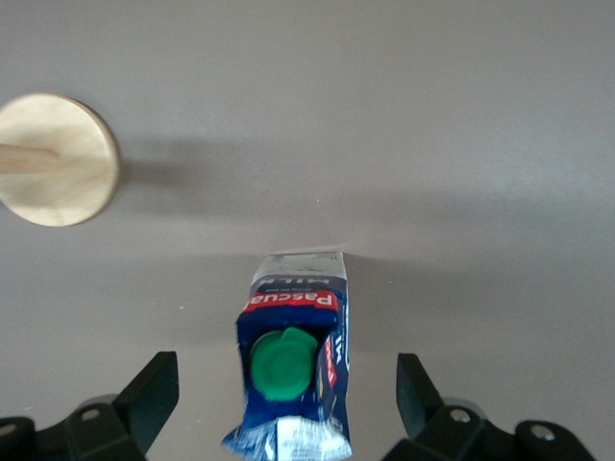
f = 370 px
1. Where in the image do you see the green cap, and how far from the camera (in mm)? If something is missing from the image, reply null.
(281, 363), 176 mm
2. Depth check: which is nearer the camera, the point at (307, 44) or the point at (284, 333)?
the point at (284, 333)
